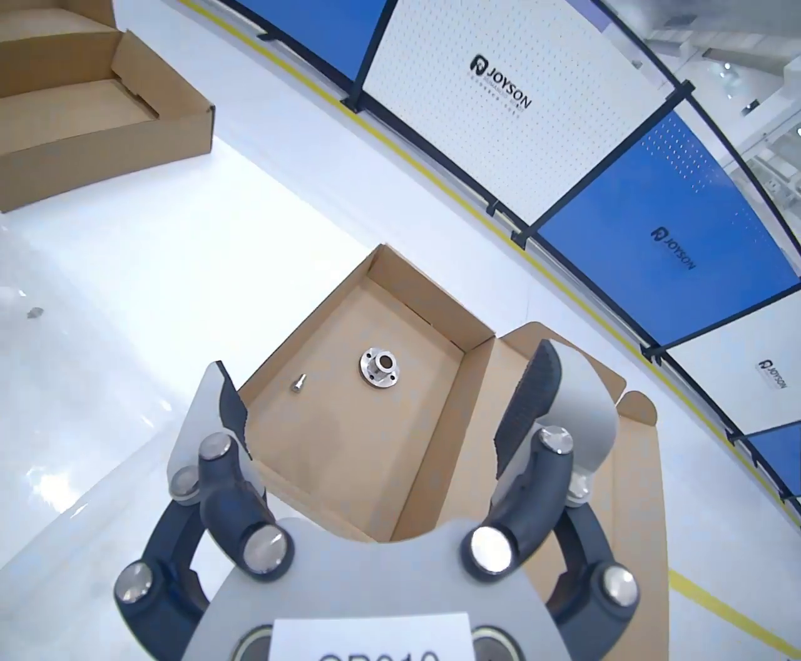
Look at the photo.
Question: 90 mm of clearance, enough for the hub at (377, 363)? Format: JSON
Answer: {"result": true}

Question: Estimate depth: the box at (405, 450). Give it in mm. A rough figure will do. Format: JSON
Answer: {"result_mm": 345}

